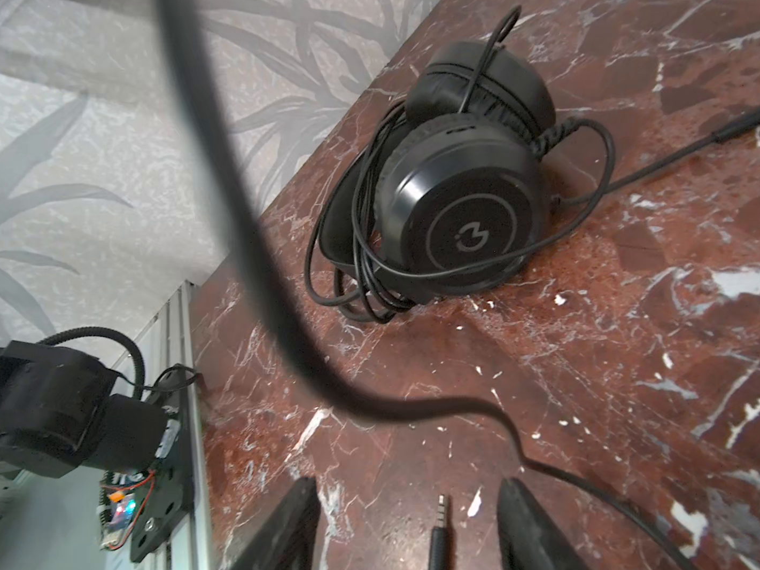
Is the gripper to the left of the headset @ [445, 190] in the image? Write 1 for yes and 0 for no. 1
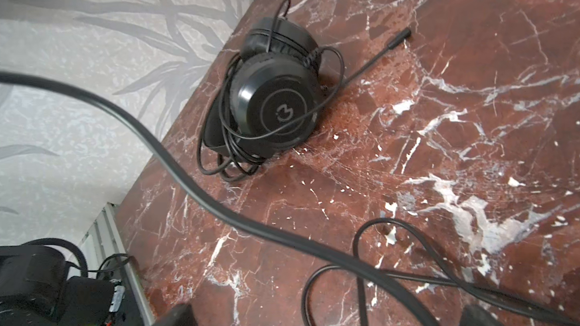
Is the gripper to the left of the headphones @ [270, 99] in the image? Write 1 for yes and 0 for no. 0
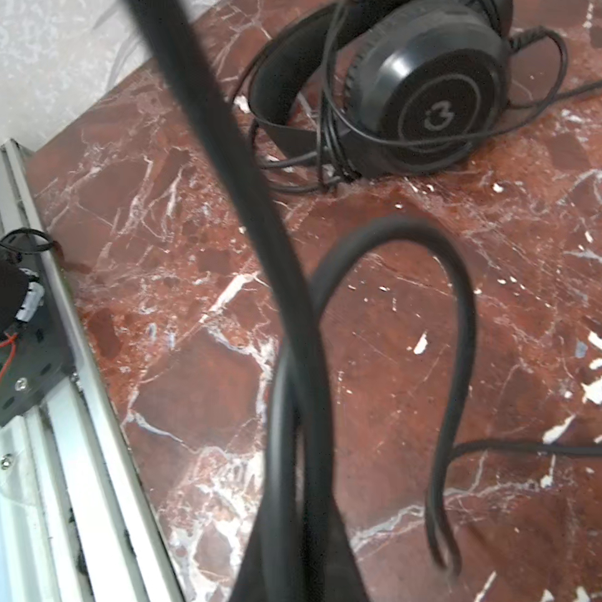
Is the gripper to the left of the headset @ [430, 14] in the image? Write 1 for yes and 0 for no. 1
